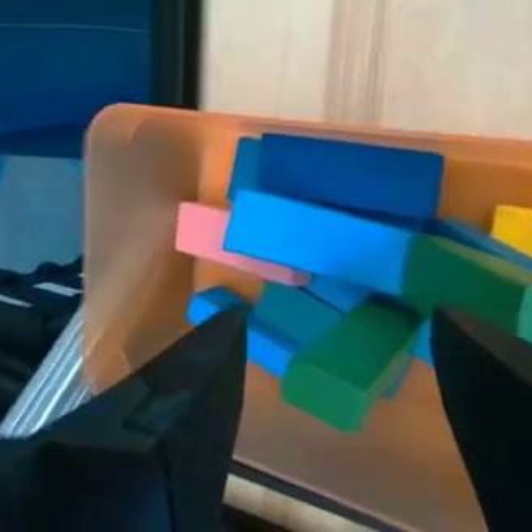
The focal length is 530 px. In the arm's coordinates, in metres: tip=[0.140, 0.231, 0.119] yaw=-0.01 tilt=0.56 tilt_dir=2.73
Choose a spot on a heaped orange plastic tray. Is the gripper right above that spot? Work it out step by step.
Heaped orange plastic tray: pixel (128, 161)
Where the gripper would land: (427, 276)
Error right in the picture ~ -0.125 m
Error up in the picture ~ 0.034 m
Picture right, in the arm's axes = (cos(yaw), sin(yaw)) = (cos(-0.01), sin(-0.01)) = (1.000, -0.010)
Picture up, in the arm's axes = (-sin(yaw), cos(yaw)) = (0.010, 1.000)
Move = error right * picture right + error up * picture up = -0.125 * (1.000, -0.010) + 0.034 * (0.010, 1.000) = (-0.125, 0.035) m
Target = tip + move = (0.140, 0.231) + (-0.125, 0.035) = (0.015, 0.266) m
Length of the move = sqrt((-0.125)**2 + 0.035**2) = 0.130 m
Lined up (within 0.02 m)? 0.130 >= 0.02, so no
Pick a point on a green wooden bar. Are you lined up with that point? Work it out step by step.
Green wooden bar: pixel (347, 364)
Where the gripper would land: (427, 276)
Error right in the picture ~ -0.016 m
Error up in the picture ~ -0.023 m
Picture right, in the arm's axes = (cos(yaw), sin(yaw)) = (cos(-0.01), sin(-0.01)) = (1.000, -0.010)
Picture up, in the arm's axes = (-sin(yaw), cos(yaw)) = (0.010, 1.000)
Move = error right * picture right + error up * picture up = -0.016 * (1.000, -0.010) + (-0.023) * (0.010, 1.000) = (-0.016, -0.023) m
Target = tip + move = (0.140, 0.231) + (-0.016, -0.023) = (0.124, 0.208) m
Length of the move = sqrt((-0.016)**2 + (-0.023)**2) = 0.028 m
Lined up (within 0.02 m)? 0.028 >= 0.02, so no
